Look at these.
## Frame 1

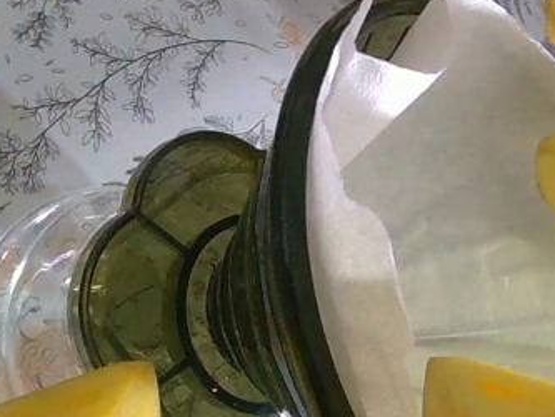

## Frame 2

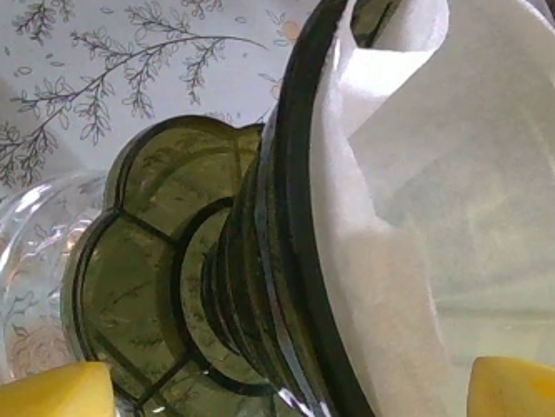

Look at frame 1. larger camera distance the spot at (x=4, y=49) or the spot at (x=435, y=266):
the spot at (x=4, y=49)
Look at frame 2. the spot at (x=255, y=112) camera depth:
322 millimetres
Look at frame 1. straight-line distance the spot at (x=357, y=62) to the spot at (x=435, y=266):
63 millimetres
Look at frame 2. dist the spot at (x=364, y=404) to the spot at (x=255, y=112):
253 millimetres
